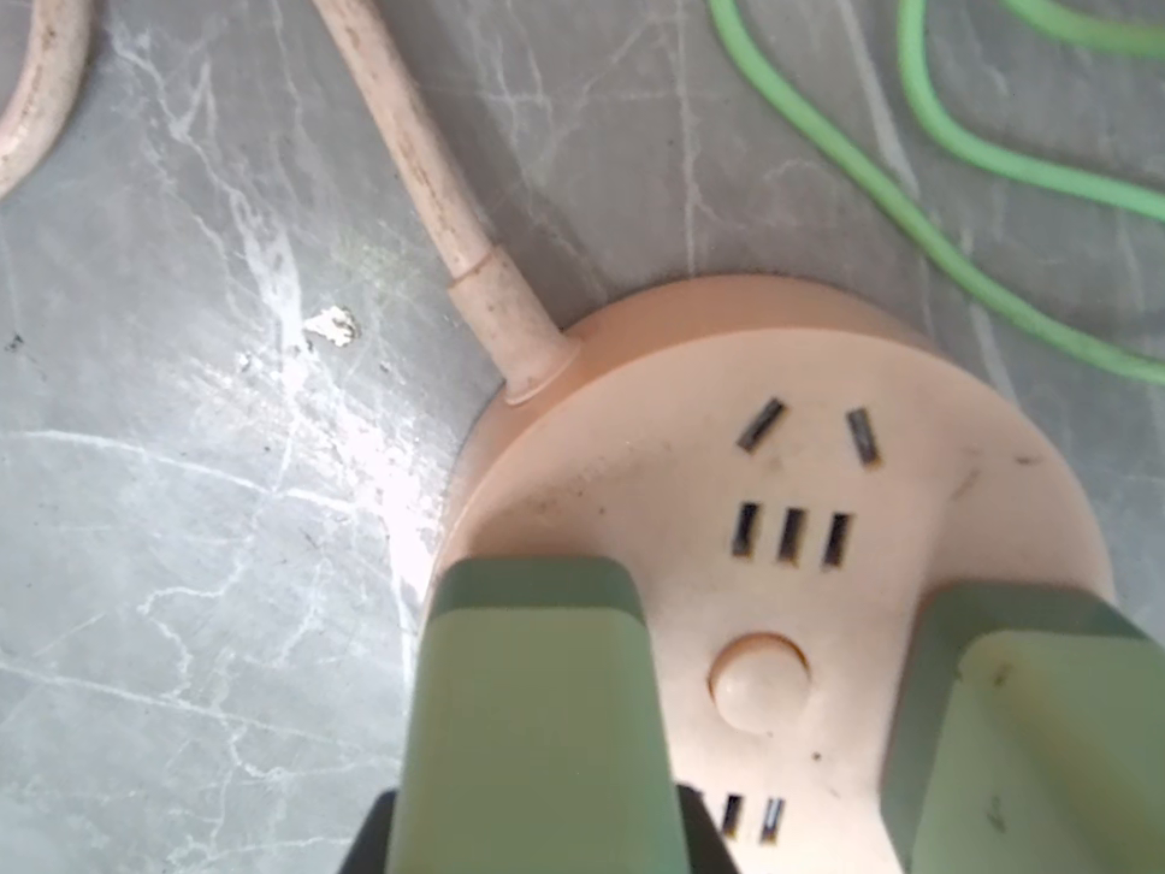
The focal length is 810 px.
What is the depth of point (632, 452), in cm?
10.6
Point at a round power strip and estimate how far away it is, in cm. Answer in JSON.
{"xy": [756, 447], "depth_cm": 10.6}
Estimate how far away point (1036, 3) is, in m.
0.113
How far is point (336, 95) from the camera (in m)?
0.123
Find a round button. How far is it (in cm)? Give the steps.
Location: (764, 668)
Edge pixels: (714, 701), (806, 666)
Size in pixels = √((806 - 714)² + (701 - 666)²) = 98 px
True size ≈ 1.3 cm
Distance from the camera = focal length × true size / size in pixels = 810 × 1.3 / 98 = 10.7 cm
